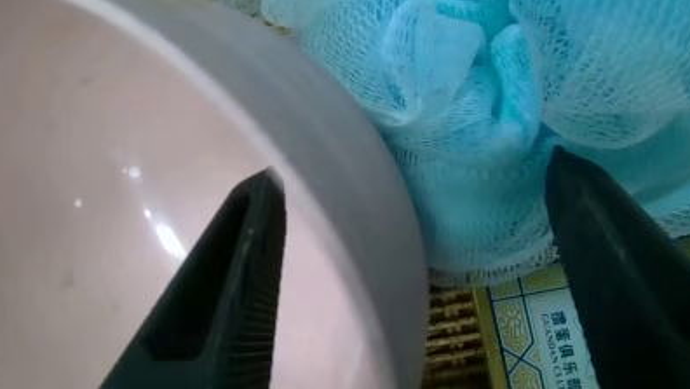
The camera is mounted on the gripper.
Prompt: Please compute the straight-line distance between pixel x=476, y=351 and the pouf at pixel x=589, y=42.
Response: 11.2 cm.

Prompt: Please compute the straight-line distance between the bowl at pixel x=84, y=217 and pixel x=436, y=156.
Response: 11.2 cm.

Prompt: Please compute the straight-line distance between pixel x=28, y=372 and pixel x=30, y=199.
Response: 4.9 cm.

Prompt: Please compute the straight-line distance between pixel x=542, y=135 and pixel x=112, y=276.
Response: 13.3 cm.

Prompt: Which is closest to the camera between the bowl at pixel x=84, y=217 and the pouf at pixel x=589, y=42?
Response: The pouf.

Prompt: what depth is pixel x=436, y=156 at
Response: 12.6 cm.

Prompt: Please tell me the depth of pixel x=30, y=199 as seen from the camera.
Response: 16.7 cm.

